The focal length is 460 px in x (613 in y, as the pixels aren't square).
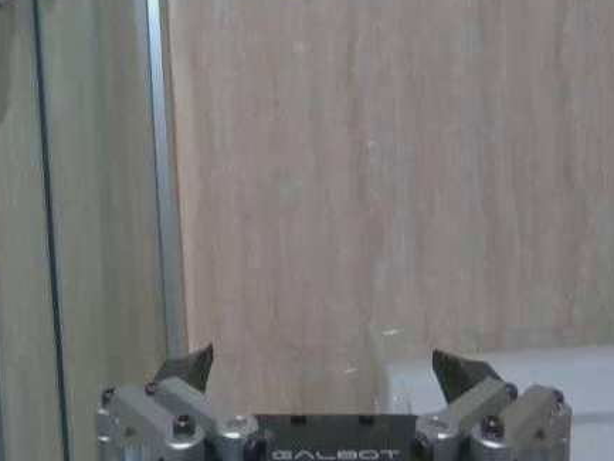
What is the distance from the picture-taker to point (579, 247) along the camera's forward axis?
2.923 ft

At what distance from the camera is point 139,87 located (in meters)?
0.85

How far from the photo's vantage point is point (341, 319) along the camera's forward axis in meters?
0.91

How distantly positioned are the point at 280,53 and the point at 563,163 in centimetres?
56.3

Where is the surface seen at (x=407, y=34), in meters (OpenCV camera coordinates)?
(0.189, -0.277, 0.864)

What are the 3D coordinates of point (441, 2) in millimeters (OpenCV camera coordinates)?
(252, -322, 859)

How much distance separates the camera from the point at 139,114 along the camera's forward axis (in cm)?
85.1

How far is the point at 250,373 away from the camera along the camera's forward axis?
91.4 cm

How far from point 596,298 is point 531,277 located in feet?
0.47

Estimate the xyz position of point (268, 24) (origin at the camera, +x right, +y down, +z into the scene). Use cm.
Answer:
(-7.4, -29.2, 86.7)

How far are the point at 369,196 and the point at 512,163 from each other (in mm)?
277

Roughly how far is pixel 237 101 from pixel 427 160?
0.37 meters

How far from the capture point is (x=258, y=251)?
0.89 m

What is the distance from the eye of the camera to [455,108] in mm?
871

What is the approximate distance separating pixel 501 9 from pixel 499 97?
0.12 m

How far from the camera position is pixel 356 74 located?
2.853 feet

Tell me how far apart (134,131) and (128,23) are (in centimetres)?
15.1

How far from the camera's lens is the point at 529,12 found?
858 millimetres
